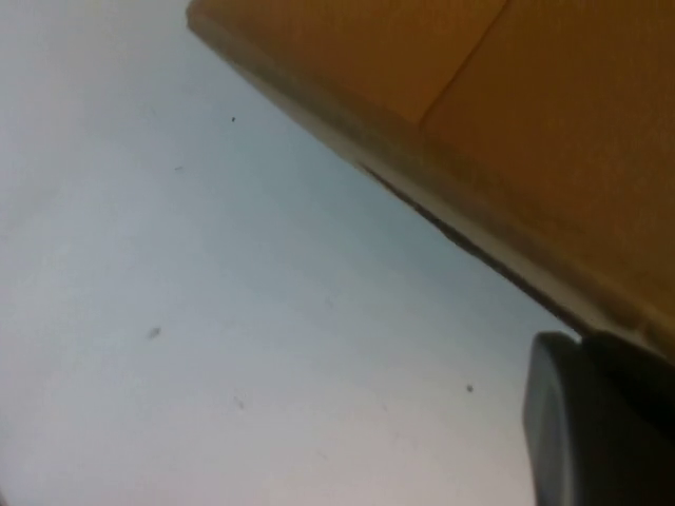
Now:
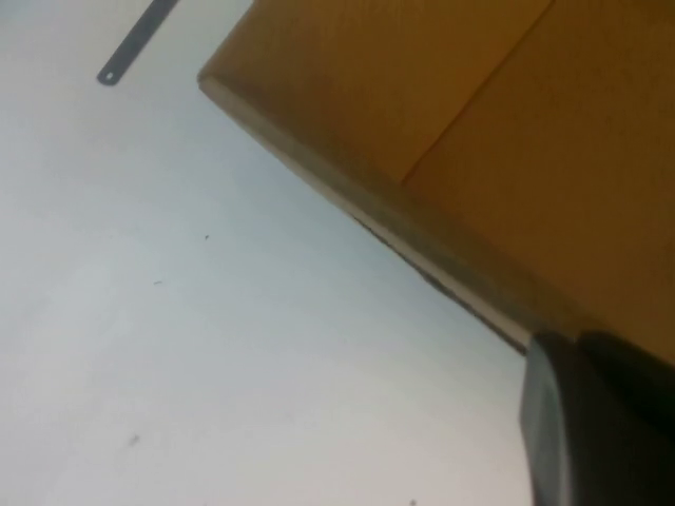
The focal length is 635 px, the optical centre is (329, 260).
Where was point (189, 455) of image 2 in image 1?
[224, 349]
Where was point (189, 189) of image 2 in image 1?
[216, 80]
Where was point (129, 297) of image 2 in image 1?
[152, 191]
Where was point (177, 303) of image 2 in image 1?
[206, 195]
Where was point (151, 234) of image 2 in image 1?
[175, 127]
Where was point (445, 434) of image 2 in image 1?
[510, 320]
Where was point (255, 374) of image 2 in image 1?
[296, 266]
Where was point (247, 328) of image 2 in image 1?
[285, 219]
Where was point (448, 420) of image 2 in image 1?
[513, 305]
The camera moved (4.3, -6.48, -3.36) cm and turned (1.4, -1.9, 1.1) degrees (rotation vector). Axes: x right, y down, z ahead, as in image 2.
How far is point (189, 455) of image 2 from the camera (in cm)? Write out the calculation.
In image 1: (224, 349)
Lens distortion: small
Without the rotation = (224, 349) rotated by (-1.4, 1.9, -1.1) degrees = (247, 366)
Parallax in y = 366 - 455 = -89 px
Pixels from centre = 366 - 260 = 106 px
Depth = (focal length * move down - pixels from centre * move ahead) / parallax = (635 * (-6.48) - 106 * (-3.36)) / (-89) = (-4114.8 - (-356.16)) / (-89) = -3758.64 / (-89) = 42.2 cm
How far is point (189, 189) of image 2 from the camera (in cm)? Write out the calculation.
In image 1: (216, 80)
Lens distortion: small
Without the rotation = (216, 80) rotated by (-1.4, 1.9, -1.1) degrees = (235, 100)
Parallax in y = 100 - 189 = -89 px
Pixels from centre = 100 - 260 = -160 px
Depth = (focal length * move down - pixels from centre * move ahead) / parallax = (635 * (-6.48) - (-160) * (-3.36)) / (-89) = (-4114.8 - 537.6) / (-89) = -4652.4 / (-89) = 52.3 cm
